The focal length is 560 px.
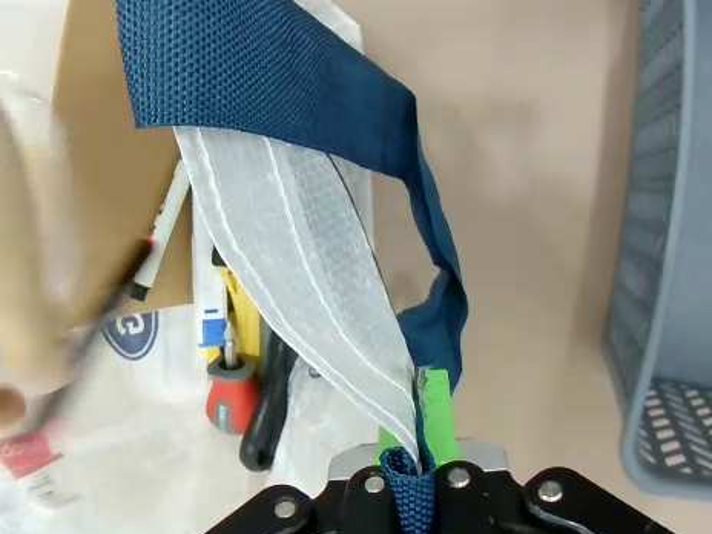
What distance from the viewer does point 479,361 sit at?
12.37 inches

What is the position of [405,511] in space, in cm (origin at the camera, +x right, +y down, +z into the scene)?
(1.0, 4.7, 10.0)

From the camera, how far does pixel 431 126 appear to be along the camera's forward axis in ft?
1.003

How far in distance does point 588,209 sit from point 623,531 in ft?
0.762

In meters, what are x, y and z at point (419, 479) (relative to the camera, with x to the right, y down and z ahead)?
(0.013, 0.041, 0.102)

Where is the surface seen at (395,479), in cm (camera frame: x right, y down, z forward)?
(0.8, 4.1, 10.3)

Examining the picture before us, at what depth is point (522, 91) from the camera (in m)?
0.289

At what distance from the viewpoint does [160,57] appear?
0.081 m

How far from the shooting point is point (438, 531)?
0.091 m

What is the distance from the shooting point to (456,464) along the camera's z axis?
0.104 meters

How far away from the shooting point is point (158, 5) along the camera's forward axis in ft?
0.261

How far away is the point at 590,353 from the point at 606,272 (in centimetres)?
4.6

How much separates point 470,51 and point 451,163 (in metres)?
0.065

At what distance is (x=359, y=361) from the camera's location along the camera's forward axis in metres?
0.118

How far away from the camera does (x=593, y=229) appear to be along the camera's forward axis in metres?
0.286

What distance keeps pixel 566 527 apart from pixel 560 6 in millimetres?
279
